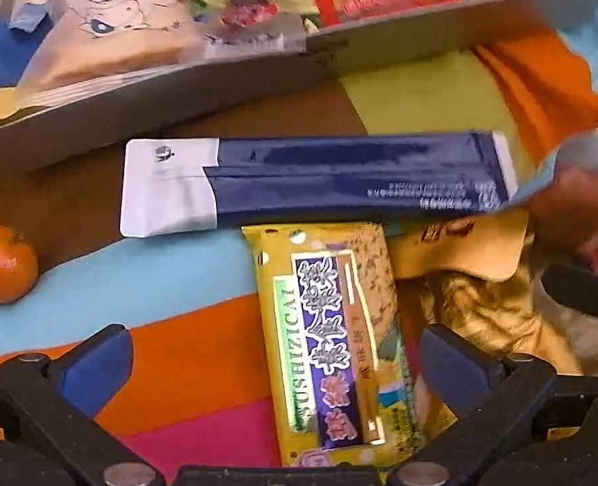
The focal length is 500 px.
<question>The yellow snack pack near x=332, y=338 is how far from the camera in millimetres?</question>
<answer>178 mm</answer>
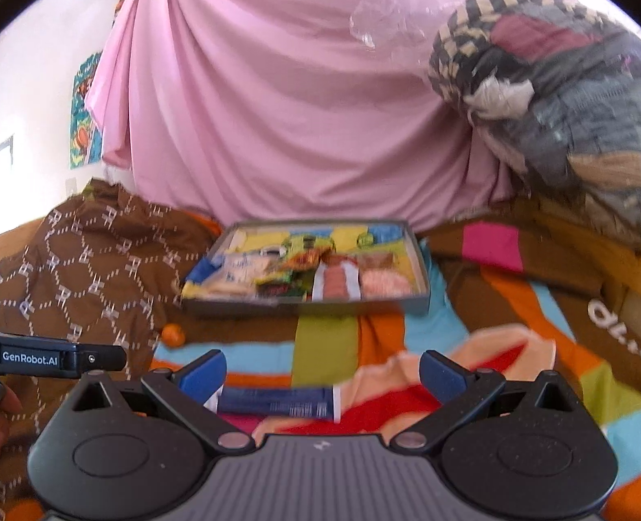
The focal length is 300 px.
<question>The grey tray near x=418, y=300 is how far from the camera in millimetres?</question>
<answer>367 mm</answer>
